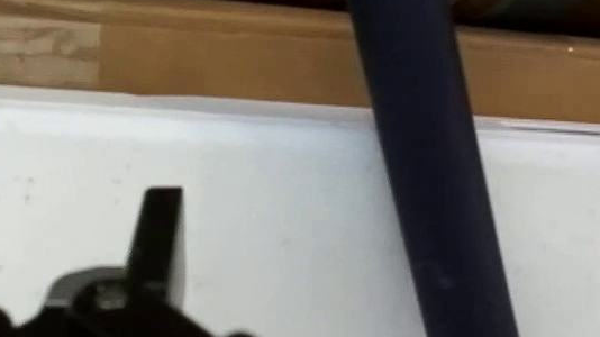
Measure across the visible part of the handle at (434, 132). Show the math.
Actual span ≈ 2.2 cm
Endpoints: (381, 144), (473, 124)
Span in pixels = √((473 - 381)² + (144 - 124)²) = 94 px
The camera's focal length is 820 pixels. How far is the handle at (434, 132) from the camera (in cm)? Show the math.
Depth = focal length × actual span / span in pixels = 820 × 2.2 / 94 = 19.2 cm
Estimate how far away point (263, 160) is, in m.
0.211
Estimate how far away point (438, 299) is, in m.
0.201
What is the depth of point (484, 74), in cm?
24.4
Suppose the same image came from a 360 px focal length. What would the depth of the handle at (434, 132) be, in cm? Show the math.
Depth = focal length × actual span / span in pixels = 360 × 2.2 / 94 = 8.4 cm
